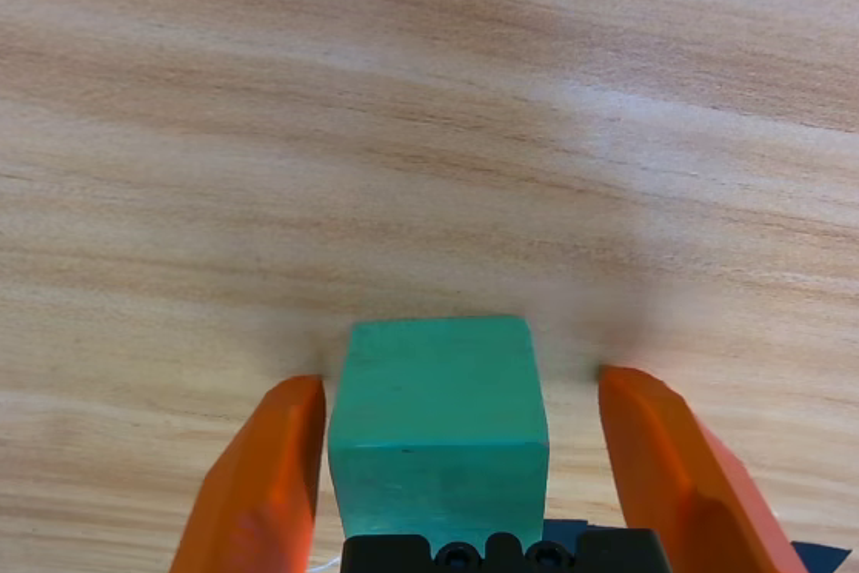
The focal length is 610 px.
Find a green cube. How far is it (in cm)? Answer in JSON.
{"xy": [437, 441], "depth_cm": 10.7}
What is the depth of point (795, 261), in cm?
12.8
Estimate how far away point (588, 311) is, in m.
0.137
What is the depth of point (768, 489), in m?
0.169
